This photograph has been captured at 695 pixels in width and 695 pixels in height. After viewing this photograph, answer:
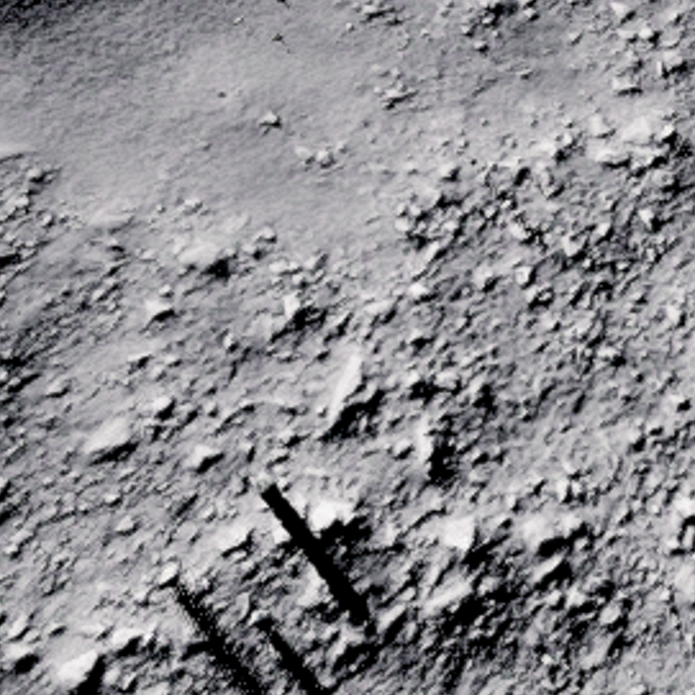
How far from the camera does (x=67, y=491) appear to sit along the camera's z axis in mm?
2002

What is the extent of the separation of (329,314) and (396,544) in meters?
0.60

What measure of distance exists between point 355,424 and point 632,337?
777mm

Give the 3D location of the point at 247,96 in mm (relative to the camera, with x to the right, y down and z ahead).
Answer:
(-290, -766, 2466)

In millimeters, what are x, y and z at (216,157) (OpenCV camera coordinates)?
(-357, -552, 2371)

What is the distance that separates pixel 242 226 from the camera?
2.28m

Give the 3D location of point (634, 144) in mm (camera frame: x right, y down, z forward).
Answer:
(915, -646, 2438)

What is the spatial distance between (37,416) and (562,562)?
1.25 metres

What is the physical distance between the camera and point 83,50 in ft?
8.24

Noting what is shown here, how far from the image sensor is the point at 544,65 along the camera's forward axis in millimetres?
2571

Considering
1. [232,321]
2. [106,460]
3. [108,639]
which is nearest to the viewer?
[108,639]

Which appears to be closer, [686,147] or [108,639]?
[108,639]

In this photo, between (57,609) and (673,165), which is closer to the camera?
(57,609)

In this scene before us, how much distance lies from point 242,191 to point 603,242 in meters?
1.04

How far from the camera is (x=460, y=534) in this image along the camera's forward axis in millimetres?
1949

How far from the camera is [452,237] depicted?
229 centimetres

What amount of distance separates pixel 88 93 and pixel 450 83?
1068 millimetres

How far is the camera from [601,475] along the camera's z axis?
2000 mm

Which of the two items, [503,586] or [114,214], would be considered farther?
[114,214]

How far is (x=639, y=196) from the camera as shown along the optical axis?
2.35 metres

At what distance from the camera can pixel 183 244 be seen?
2.25 metres

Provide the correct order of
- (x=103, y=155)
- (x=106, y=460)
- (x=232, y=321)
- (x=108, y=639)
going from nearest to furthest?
(x=108, y=639)
(x=106, y=460)
(x=232, y=321)
(x=103, y=155)

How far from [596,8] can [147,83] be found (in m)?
1.54
